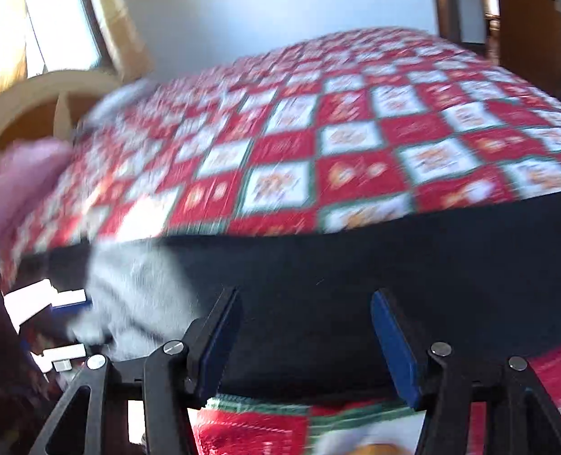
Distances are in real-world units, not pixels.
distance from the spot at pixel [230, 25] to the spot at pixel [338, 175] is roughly 91.9 in
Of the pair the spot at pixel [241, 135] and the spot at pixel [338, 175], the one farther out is the spot at pixel [241, 135].
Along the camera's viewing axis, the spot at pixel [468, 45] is 104.9 in out.
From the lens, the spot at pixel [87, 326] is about 10.3 in away.
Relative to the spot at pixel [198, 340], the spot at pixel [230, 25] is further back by 70.3 in.
